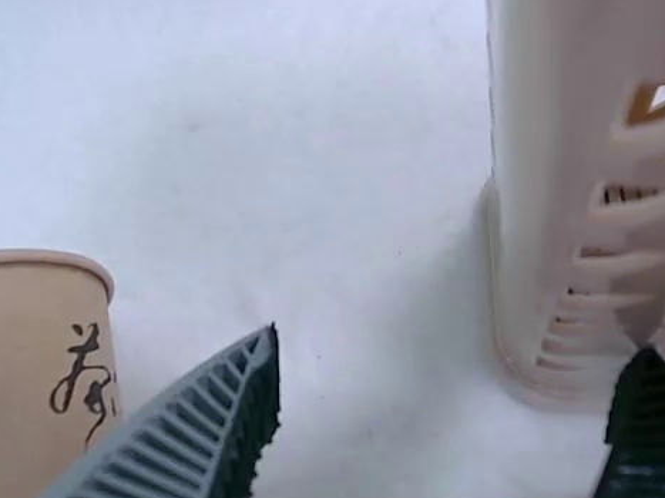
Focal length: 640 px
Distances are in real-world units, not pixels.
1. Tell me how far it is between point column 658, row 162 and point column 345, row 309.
122 mm
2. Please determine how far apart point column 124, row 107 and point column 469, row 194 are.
132 mm
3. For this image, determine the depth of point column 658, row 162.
74 mm
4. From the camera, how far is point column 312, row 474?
172 mm
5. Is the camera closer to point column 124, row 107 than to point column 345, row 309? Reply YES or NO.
NO
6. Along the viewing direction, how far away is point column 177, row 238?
210 mm
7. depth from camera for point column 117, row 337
201 mm
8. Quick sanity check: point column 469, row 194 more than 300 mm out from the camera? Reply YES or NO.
NO
